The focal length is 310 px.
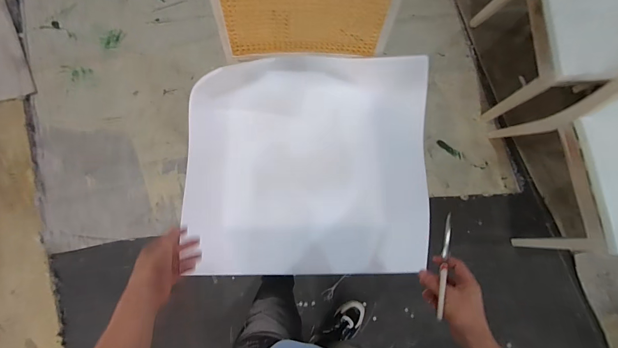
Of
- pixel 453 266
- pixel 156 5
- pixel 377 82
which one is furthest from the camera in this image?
pixel 156 5

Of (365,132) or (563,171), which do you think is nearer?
(365,132)

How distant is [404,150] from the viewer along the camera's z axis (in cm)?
93.3

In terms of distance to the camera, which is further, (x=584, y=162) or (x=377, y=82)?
(x=584, y=162)

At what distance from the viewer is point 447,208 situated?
140.2 cm

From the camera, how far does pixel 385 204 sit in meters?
0.93

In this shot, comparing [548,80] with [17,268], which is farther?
[17,268]

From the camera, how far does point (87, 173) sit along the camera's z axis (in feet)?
4.48

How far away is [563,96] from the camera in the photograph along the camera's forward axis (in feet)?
4.73

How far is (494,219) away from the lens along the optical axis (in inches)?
55.56

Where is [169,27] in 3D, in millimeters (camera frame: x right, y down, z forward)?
(-660, -693, 1476)

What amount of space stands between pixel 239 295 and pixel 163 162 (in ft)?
2.20

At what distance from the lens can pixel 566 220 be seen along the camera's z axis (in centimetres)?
135.1

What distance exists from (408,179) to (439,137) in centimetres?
70.4

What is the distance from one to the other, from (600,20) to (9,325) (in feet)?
8.21

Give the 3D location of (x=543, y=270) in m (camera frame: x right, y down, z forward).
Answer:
(1.033, 0.424, 1.371)

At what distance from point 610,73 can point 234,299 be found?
1.53 m

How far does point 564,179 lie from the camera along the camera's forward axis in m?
1.31

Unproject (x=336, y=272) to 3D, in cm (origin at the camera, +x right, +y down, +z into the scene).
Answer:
(8.1, 29.1, 92.7)

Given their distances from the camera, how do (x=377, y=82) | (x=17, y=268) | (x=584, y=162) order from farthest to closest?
1. (x=17, y=268)
2. (x=584, y=162)
3. (x=377, y=82)

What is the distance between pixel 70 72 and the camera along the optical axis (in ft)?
4.68

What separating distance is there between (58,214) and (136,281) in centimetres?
114.2

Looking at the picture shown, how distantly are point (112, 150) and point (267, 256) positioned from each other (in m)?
0.94
